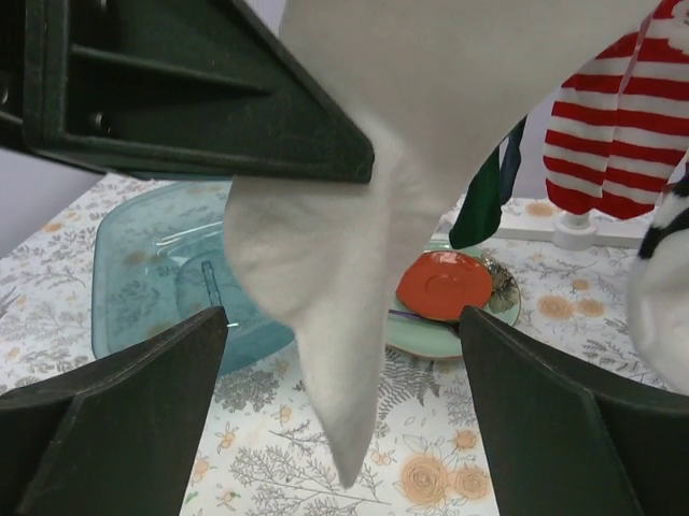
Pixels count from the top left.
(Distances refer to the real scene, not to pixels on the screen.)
**Question:** Checking: how far is pixel (415, 51) from pixel (562, 307)?
**Answer:** Roughly 47.6 cm

**Question:** Tell me the distance between pixel (72, 306) and pixel (596, 187).
**Answer:** Roughly 69.6 cm

**Question:** Tell which is farther away: pixel (562, 307) or pixel (415, 51).
**Answer:** Pixel (562, 307)

**Question:** Identify whichever of pixel (477, 436) and pixel (30, 406) lies farther from the camera.
**Answer:** Pixel (477, 436)

**Question:** depth of pixel (72, 306)
**Answer:** Roughly 59.9 cm

**Question:** What's the depth to pixel (596, 187)?
**Answer:** Roughly 46.0 cm

**Question:** What is the distance between the camera and pixel (380, 79)?
**Answer:** Roughly 12.1 cm

